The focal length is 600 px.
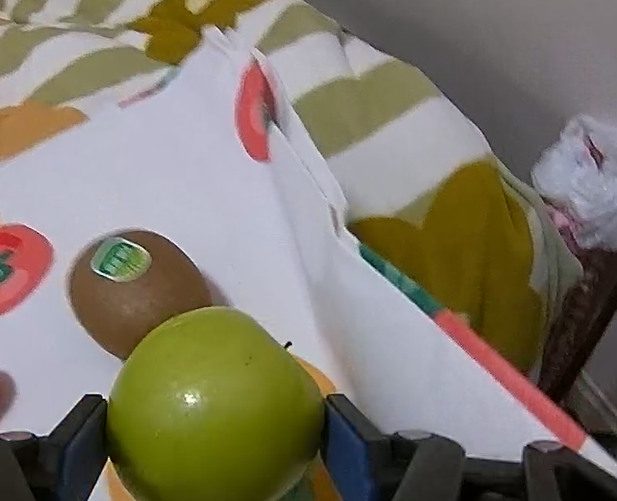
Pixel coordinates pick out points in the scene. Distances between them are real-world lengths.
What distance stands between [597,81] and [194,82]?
0.51m

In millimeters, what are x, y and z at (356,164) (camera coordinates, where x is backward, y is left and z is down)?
(-530, -43, -75)

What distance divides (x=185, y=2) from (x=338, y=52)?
0.992ft

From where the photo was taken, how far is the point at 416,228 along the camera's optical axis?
504mm

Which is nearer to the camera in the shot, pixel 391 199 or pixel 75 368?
pixel 75 368

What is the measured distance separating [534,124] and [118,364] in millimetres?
702

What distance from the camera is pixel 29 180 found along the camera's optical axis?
1.057 ft

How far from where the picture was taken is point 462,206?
0.50 meters

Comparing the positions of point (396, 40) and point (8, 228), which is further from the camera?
point (396, 40)

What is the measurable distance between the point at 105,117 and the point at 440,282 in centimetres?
29.3

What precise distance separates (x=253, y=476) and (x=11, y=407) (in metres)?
0.16

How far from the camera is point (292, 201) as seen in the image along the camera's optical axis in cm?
23.6

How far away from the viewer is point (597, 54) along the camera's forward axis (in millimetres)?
611

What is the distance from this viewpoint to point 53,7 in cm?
91.2

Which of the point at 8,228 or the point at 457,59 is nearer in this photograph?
the point at 8,228

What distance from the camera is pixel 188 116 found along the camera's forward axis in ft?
1.10

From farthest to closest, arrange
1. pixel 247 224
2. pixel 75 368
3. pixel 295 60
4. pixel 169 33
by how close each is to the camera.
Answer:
pixel 169 33 > pixel 295 60 > pixel 247 224 > pixel 75 368

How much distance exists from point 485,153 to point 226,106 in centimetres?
28.8

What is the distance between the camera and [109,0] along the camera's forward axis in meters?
0.88

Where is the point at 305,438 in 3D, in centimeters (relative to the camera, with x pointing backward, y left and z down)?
(-12.3, 0.0, 3.9)

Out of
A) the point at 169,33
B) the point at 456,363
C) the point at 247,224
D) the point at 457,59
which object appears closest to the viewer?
the point at 456,363

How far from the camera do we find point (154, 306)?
21.3 cm

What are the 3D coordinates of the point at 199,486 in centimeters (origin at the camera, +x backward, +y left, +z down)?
(-11.4, 2.1, 4.7)
